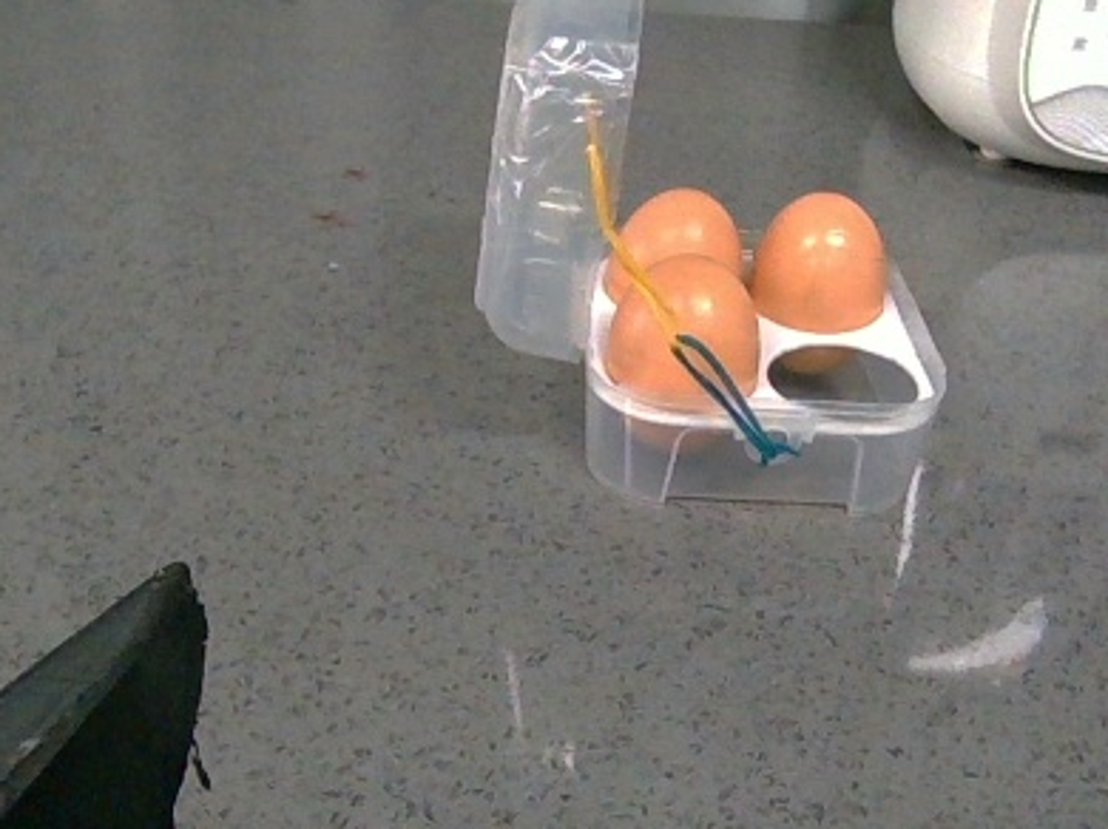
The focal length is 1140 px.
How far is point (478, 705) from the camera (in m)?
0.26
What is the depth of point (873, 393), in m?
0.33
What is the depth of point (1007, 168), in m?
0.55
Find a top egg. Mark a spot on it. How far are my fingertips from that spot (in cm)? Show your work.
Where the fingertips would meet: at (662, 608), depth ≈ 10.2 cm
Top egg: at (822, 259), depth ≈ 33.6 cm
Ahead = object depth − fingertip depth = 33.6 − 10.2 = 23.4 cm
Right of the fingertips ≈ 6.8 cm
Down from the fingertips ≈ -5.4 cm
Total distance = √(ahead² + right² + down²) = √(23.4² + 6.8² + (-5.4)²) = 25.0 cm
